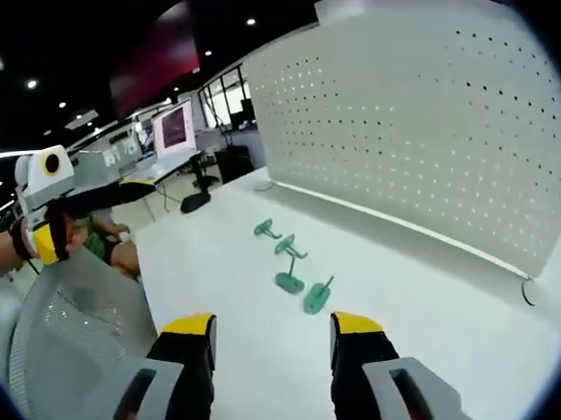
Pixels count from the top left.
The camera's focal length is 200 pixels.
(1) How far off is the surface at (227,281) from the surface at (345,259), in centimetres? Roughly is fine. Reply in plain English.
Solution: The distance of the surface at (345,259) from the surface at (227,281) is about 19 cm.
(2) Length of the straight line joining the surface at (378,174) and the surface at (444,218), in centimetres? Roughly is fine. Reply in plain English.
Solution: From the surface at (378,174) to the surface at (444,218) it is 14 cm.
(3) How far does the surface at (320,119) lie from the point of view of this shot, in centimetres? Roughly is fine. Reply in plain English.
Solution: The distance between the lens and the surface at (320,119) is 38 cm.
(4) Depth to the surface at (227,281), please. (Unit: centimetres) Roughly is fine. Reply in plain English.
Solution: The distance between the lens and the surface at (227,281) is 30 cm.
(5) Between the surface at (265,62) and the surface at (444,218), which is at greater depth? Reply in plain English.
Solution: From the camera's viewpoint, the farther of the surface at (265,62) and the surface at (444,218) is the surface at (265,62).
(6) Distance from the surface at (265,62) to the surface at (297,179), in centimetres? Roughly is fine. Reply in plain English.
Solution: The distance separating the surface at (297,179) and the surface at (265,62) is roughly 31 cm.
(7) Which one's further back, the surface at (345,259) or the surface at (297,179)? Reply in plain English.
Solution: Of the surface at (345,259) and the surface at (297,179), the one sitting further away is the surface at (297,179).
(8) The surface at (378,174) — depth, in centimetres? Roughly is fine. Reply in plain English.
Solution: The surface at (378,174) appears at a camera distance of 34 cm.
